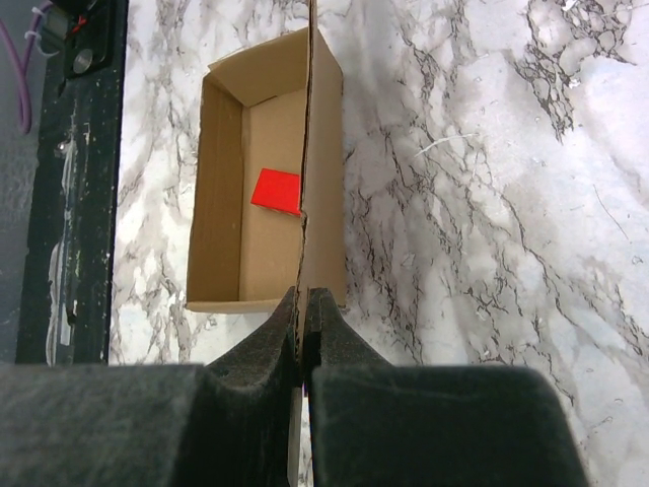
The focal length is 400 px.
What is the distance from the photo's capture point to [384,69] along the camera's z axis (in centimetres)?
29.6

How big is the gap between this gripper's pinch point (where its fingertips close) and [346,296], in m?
0.127

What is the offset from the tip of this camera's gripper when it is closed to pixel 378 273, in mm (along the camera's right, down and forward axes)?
(42, 1, 119)

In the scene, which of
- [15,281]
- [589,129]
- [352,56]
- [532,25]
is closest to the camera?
[589,129]

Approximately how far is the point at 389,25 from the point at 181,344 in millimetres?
299

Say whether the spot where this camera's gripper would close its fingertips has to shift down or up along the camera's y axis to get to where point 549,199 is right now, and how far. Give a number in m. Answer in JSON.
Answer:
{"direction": "up", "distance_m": 0.045}

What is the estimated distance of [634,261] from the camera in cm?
21.2

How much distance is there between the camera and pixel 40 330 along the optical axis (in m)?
0.394

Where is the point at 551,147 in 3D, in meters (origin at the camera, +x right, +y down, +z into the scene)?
(0.136, -0.059, 0.240)

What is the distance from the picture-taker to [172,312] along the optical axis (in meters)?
0.333

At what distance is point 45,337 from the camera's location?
0.389 meters

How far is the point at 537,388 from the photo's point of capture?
0.034 meters

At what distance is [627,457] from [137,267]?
37.0cm

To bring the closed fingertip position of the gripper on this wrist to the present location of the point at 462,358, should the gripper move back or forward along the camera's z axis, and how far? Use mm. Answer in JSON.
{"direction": "forward", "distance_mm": 88}

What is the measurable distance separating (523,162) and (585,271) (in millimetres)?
73

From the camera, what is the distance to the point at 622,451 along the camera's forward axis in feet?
0.654

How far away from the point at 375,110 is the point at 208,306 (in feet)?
0.596

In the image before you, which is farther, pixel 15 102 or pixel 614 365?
pixel 15 102

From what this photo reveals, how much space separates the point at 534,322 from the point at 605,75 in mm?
153

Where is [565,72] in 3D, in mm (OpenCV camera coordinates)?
(148, -107, 244)

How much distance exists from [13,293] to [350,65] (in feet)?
1.367

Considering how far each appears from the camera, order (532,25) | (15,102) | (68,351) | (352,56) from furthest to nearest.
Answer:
(15,102)
(68,351)
(352,56)
(532,25)

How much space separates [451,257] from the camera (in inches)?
9.88

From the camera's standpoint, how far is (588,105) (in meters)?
0.236

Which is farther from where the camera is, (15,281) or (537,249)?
(15,281)

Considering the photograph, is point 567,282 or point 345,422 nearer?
point 345,422

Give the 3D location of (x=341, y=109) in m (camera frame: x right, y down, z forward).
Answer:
(0.011, -0.102, 0.297)
